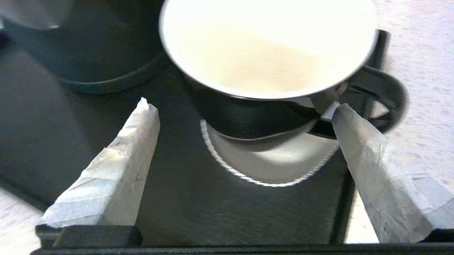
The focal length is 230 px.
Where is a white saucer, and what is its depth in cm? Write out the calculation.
Position in the image: (273, 161)
Endpoints: (209, 151), (327, 160)
Size in the image = sqrt((327 - 209)^2 + (160 - 151)^2) = 118 px
Real size ≈ 8.6 cm
Distance from the camera = focal length * real size / size in the image = 230 * 8.6 / 118 = 16.8 cm
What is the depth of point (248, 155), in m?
0.17
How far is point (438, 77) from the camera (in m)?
0.20
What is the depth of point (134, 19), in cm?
15.6
